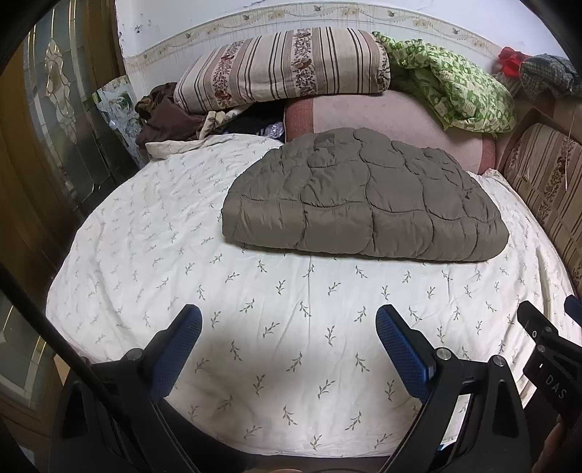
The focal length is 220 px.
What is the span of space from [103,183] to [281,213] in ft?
3.401

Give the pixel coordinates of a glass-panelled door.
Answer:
(62, 120)

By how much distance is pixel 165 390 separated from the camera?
0.210 ft

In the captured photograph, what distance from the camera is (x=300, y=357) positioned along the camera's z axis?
244mm

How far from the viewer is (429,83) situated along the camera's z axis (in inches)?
19.01

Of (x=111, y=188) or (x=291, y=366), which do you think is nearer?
(x=291, y=366)

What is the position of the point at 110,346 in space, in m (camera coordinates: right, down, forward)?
(-0.273, 0.157, 0.232)

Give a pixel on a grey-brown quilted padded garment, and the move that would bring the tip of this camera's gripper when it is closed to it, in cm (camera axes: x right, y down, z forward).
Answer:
(360, 199), offset (10.1, -9.7, 17.2)

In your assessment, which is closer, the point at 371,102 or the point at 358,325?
the point at 358,325

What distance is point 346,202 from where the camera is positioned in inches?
11.96

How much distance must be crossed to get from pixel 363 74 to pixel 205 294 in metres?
0.715

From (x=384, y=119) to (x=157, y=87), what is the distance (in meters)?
0.965

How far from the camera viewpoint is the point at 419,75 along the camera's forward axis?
1.642 feet

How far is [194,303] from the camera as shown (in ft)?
0.969

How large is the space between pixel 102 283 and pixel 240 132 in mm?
650

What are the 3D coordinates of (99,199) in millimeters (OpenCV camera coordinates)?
(-916, -209, 774)

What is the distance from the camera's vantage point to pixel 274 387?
220mm

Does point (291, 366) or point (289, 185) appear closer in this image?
point (291, 366)

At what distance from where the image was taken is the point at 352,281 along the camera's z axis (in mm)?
320
